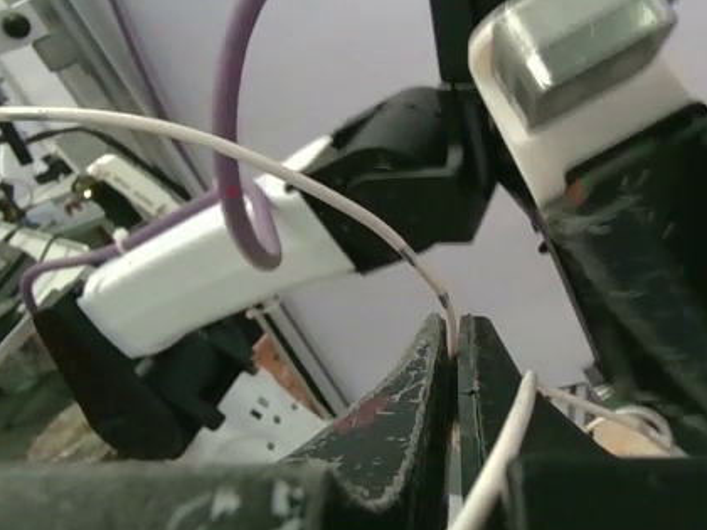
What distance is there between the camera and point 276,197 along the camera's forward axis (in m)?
0.343

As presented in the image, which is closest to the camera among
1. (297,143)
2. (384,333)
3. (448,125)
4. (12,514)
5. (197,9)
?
(12,514)

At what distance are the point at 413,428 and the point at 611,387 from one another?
17.7 centimetres

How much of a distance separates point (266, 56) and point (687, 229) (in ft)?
1.790

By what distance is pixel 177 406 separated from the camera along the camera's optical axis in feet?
1.533

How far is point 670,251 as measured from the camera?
8.15 inches

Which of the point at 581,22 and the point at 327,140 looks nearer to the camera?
the point at 581,22

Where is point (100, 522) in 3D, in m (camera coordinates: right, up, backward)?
(-0.011, -0.011, -0.035)

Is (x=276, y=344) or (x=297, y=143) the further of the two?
(x=276, y=344)

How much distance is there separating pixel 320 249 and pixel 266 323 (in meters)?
0.517

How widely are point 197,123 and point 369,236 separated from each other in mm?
470

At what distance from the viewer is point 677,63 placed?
0.574m

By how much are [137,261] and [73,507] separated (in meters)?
0.392

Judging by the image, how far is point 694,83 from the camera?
57.9cm

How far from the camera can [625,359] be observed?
0.221 meters

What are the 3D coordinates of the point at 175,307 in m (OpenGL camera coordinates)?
(-0.094, -0.022, -0.419)

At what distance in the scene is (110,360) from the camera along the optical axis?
44.7 centimetres

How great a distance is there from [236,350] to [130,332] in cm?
7.9

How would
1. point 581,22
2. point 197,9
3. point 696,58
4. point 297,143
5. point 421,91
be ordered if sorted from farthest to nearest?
point 297,143, point 197,9, point 696,58, point 421,91, point 581,22

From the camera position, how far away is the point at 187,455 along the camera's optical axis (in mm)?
484

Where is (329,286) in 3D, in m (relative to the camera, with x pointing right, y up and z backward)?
(-0.023, -0.023, -0.825)

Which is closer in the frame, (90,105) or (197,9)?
(197,9)

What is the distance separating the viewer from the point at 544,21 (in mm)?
181
